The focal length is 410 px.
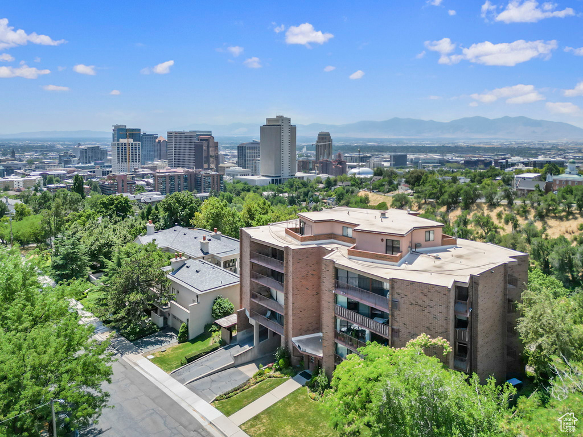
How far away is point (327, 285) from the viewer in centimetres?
3059

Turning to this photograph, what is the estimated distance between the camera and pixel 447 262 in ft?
97.8

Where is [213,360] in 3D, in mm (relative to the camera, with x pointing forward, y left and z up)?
(36531, 6937, -12588)

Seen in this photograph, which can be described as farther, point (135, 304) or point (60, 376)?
point (135, 304)

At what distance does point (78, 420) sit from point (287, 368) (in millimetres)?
16190

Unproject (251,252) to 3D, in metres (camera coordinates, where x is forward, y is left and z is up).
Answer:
(37.59, 3.61, -3.09)

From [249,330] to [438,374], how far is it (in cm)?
2416

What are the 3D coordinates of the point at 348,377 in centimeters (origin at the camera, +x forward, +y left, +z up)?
(2219, -305, -856)

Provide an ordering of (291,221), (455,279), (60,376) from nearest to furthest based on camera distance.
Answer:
(60,376) → (455,279) → (291,221)

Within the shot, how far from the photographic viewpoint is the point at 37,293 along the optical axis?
28.2 meters

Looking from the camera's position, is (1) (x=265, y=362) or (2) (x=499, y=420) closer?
(2) (x=499, y=420)

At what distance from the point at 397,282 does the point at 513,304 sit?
10371 mm

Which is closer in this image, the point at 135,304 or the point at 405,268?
the point at 405,268

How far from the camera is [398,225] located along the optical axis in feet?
111

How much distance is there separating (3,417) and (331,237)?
82.8 ft

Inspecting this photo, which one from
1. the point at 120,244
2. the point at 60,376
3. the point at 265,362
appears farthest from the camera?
the point at 120,244

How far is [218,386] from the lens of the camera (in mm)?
33031

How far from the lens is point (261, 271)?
37.7m

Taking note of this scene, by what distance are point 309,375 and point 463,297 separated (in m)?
13.7

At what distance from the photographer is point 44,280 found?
50.4 m

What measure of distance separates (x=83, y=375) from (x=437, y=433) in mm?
18531

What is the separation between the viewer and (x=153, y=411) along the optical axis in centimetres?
2942

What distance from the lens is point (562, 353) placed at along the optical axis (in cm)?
2597
